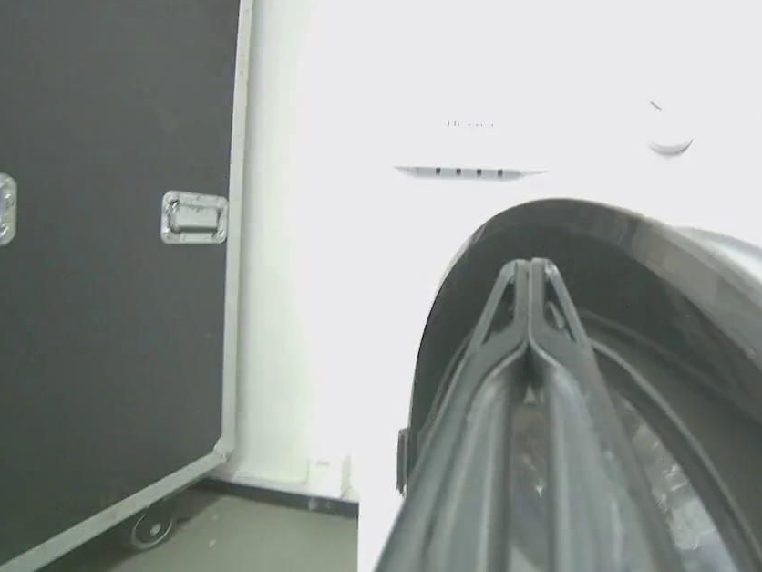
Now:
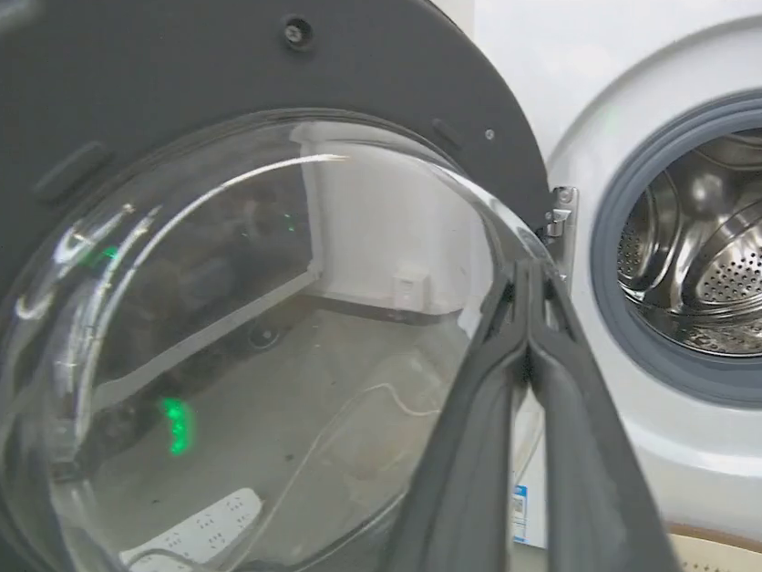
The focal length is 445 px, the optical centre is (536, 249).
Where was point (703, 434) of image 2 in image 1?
out of view
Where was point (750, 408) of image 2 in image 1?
out of view
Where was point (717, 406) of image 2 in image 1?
out of view
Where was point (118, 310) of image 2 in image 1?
out of view
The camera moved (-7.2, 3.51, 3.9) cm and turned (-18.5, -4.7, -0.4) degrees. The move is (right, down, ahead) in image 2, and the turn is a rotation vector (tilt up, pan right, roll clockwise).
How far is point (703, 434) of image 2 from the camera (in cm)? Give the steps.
Same point in image 1: out of view, so can't triangulate
Depth by eye ≈ 51.4 cm
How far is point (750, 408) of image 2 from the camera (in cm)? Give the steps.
Same point in image 1: out of view, so can't triangulate
Depth by eye ≈ 49.3 cm
